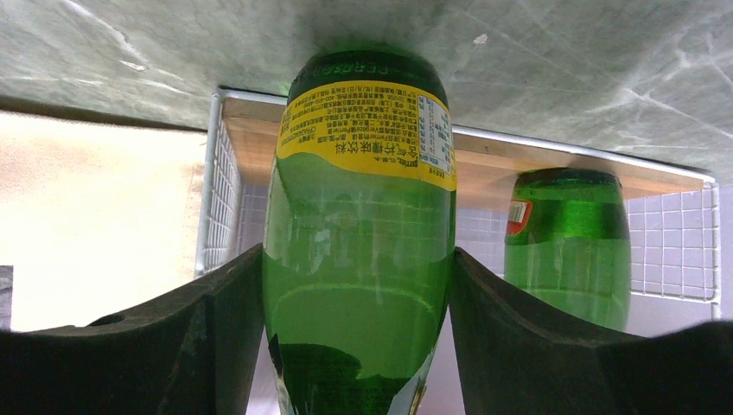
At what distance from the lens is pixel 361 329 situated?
0.357 ft

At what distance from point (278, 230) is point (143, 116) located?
146mm

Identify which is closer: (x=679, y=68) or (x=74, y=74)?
(x=679, y=68)

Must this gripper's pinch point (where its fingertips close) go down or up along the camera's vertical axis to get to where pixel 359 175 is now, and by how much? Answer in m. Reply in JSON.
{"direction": "up", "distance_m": 0.027}

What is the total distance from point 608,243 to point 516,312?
0.154 metres

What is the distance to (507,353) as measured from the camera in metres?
0.080

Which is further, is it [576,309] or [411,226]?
[576,309]

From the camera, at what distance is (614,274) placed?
201 millimetres

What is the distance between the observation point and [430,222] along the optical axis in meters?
0.116

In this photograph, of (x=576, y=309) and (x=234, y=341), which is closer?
(x=234, y=341)

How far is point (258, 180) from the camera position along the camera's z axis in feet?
1.071

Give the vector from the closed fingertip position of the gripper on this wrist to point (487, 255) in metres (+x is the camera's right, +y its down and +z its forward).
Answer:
(0.134, 0.037, 0.274)

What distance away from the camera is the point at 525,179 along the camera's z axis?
0.227 m

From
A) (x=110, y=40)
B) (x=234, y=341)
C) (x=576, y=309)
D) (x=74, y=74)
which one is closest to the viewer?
(x=234, y=341)

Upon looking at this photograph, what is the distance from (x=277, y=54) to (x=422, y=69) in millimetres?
51

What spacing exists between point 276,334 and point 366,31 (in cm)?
9.9

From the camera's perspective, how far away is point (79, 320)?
21.9 cm

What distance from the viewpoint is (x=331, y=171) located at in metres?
0.112

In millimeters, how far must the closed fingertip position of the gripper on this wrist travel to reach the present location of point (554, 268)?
123

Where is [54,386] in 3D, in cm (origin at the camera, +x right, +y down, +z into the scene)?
(-4.4, 2.5, 5.1)

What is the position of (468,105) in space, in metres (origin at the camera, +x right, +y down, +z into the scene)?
(0.042, -0.044, 0.166)

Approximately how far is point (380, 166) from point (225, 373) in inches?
2.82

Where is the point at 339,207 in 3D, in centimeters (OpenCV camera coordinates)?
(-1.0, 0.0, 11.1)

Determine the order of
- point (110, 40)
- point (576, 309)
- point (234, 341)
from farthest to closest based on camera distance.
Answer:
1. point (576, 309)
2. point (110, 40)
3. point (234, 341)

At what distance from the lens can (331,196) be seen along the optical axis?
111 millimetres

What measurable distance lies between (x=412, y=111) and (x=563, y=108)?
84 millimetres

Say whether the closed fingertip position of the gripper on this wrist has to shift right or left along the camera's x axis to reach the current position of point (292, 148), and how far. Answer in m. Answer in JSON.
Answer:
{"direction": "left", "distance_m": 0.020}
